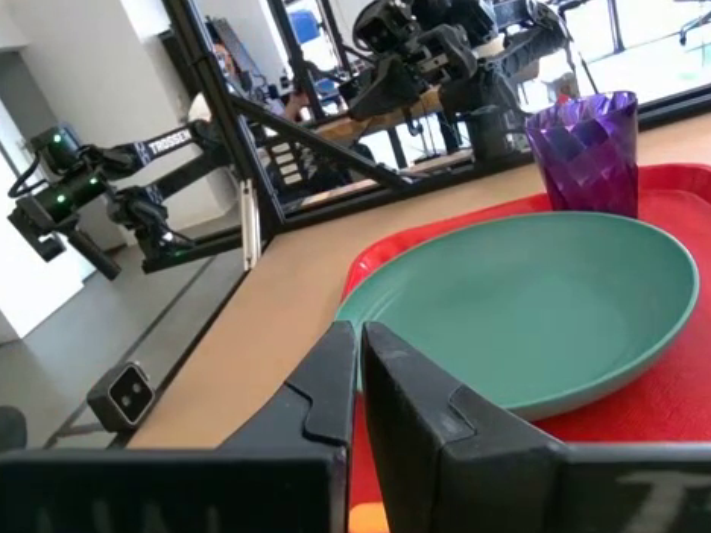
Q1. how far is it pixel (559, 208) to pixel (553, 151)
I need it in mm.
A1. About 58 mm.

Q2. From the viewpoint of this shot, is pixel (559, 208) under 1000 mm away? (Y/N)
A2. Y

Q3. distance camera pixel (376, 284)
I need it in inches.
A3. Maybe 18.3 in.

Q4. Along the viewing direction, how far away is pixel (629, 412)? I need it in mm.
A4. The camera is 292 mm from pixel (629, 412).

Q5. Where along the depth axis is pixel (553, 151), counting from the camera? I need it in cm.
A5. Approximately 44.5 cm.

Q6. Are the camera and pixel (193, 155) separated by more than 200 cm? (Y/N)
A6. N

